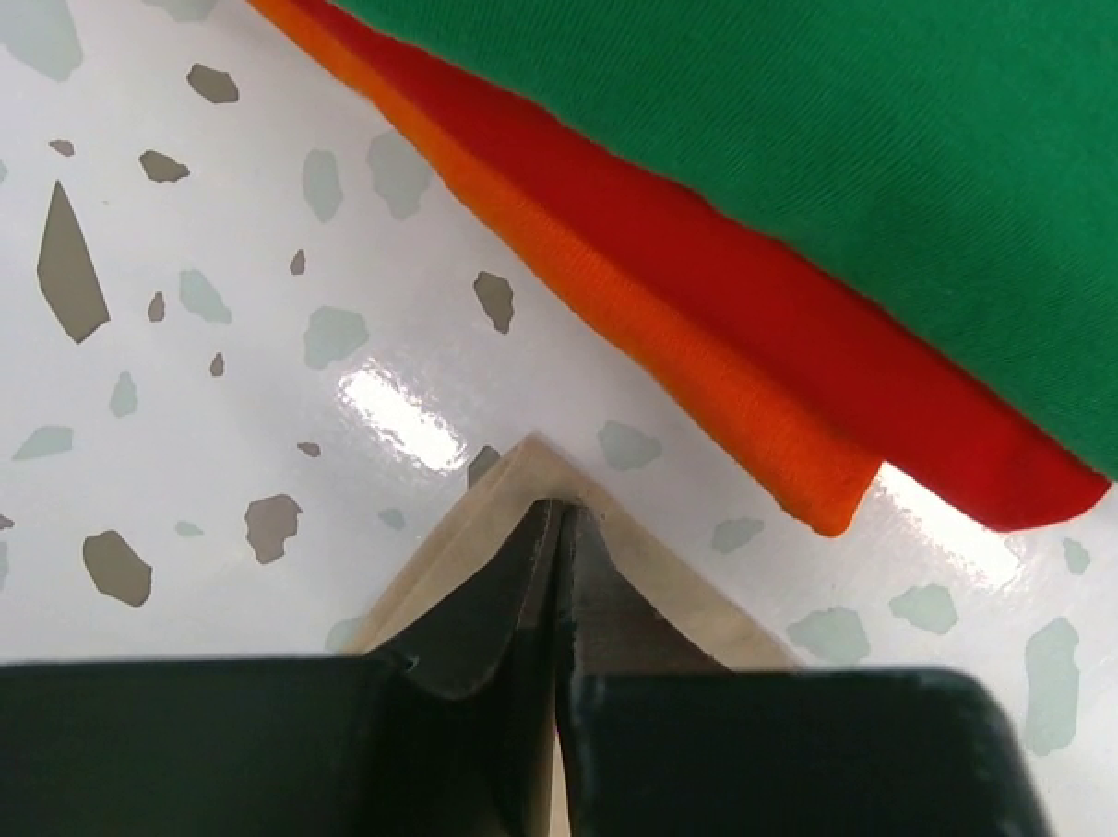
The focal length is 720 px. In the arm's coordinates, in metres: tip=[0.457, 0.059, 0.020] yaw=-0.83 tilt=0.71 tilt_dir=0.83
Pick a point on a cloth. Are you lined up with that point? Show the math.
Cloth: pixel (952, 128)
Where the gripper would land if lowered straight down: (566, 510)
Error right in the picture ≈ 0.047 m
Error up in the picture ≈ 0.062 m
Picture right, in the arm's axes = (cos(yaw), sin(yaw)) = (cos(-0.83), sin(-0.83)) = (0.675, -0.738)
Picture up, in the arm's axes = (-sin(yaw), cos(yaw)) = (0.738, 0.675)
Move = error right * picture right + error up * picture up = 0.047 * (0.675, -0.738) + 0.062 * (0.738, 0.675) = (0.077, 0.007) m
Target = tip + move = (0.457, 0.059) + (0.077, 0.007) = (0.534, 0.066) m
Length of the move = sqrt(0.077^2 + 0.007^2) = 0.077 m
Lined up (within 0.02 m)? 0.077 >= 0.02, so no
